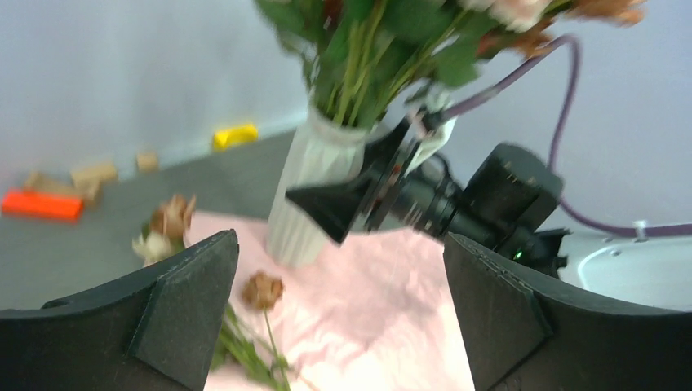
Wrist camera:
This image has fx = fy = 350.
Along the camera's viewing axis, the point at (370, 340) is 43cm out.
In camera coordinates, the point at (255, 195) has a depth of 55cm.
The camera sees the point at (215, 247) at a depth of 13cm.
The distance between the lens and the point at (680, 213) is 53cm.
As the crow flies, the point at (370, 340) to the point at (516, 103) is 48cm.
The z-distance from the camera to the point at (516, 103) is 62cm.
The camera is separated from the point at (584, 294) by 8cm.
